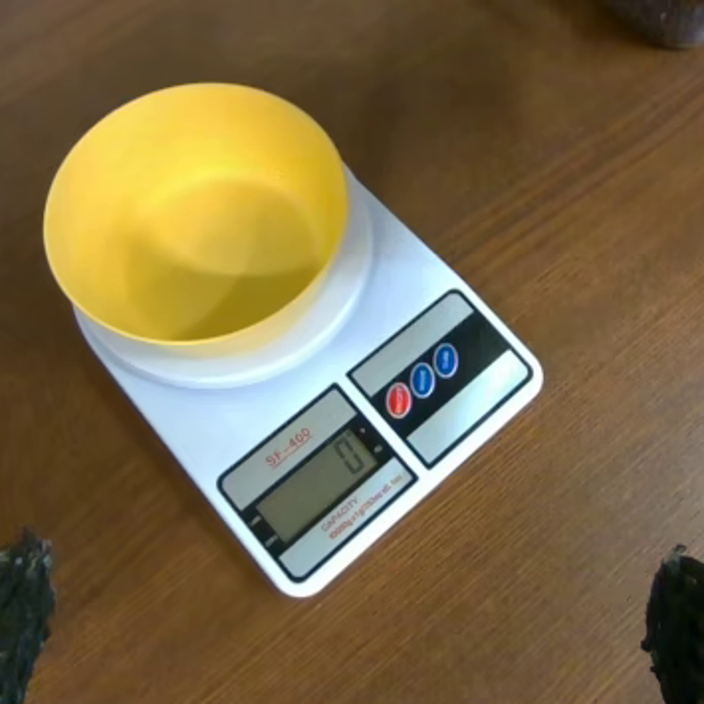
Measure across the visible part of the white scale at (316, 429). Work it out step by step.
Real span ≈ 15.1 cm
Edges: (182, 465), (439, 259)
Span in the image = √((439 − 182)² + (465 − 259)²) = 329 px
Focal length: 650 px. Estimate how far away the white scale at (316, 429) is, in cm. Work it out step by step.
Distance from the camera = focal length × real span ÷ span in the image = 650 × 15.1 ÷ 329 = 29.8 cm
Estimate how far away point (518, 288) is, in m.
0.329
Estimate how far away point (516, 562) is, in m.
0.280
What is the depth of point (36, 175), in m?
0.362
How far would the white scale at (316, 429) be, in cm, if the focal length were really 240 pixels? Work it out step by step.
Distance from the camera = focal length × real span ÷ span in the image = 240 × 15.1 ÷ 329 = 11.0 cm
